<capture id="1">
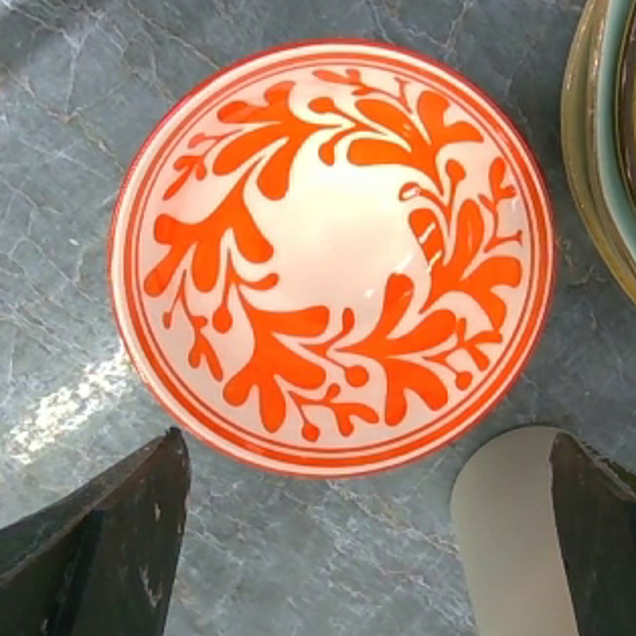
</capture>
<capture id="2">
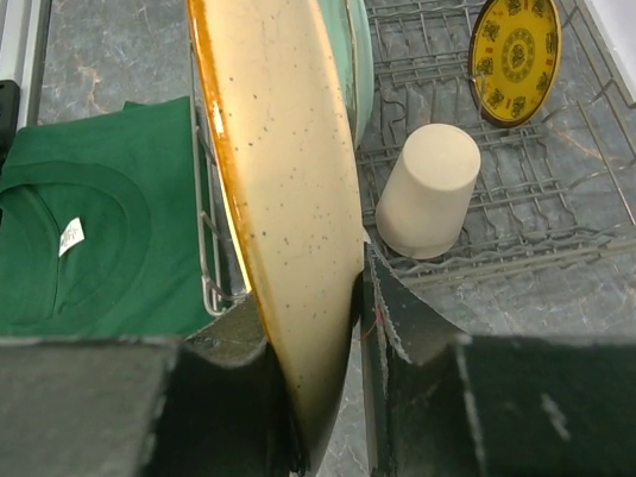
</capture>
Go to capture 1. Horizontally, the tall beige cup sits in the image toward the right.
